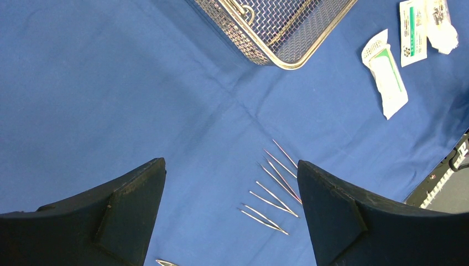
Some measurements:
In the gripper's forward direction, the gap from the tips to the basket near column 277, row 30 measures 20 cm.
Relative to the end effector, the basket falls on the right.
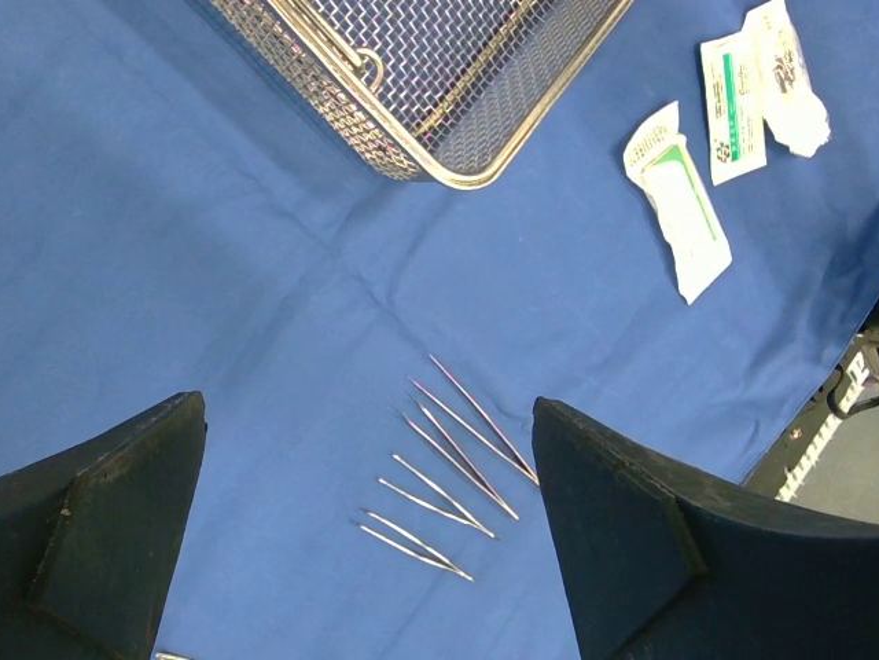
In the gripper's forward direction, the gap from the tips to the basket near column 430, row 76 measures 22 cm.
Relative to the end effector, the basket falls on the right.
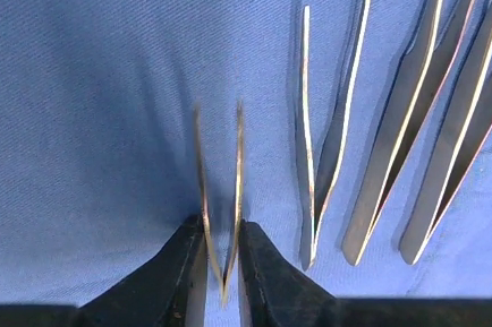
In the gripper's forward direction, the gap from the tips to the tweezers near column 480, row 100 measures 3 cm.
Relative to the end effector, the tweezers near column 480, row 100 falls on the right.
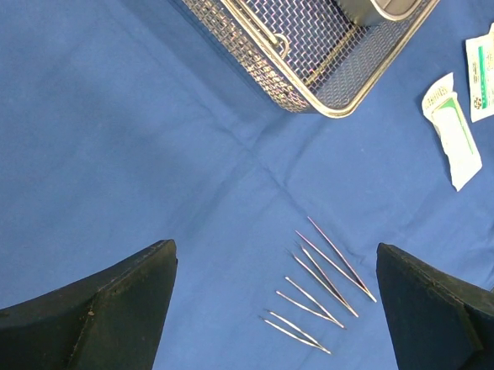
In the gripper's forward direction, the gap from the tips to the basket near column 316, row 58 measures 23 cm.
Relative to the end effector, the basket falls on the right.
